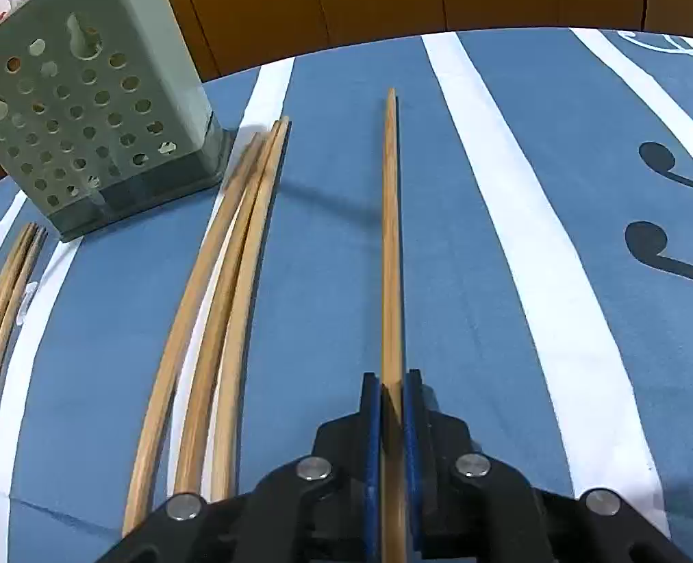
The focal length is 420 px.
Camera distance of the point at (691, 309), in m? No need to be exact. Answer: 0.12 m.
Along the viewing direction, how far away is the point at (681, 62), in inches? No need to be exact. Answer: 9 in.
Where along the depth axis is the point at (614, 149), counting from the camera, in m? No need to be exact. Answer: 0.18 m.
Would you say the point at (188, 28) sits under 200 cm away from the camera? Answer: Yes.
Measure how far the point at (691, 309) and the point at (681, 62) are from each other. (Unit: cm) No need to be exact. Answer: 26 cm.
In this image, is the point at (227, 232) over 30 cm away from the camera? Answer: No.
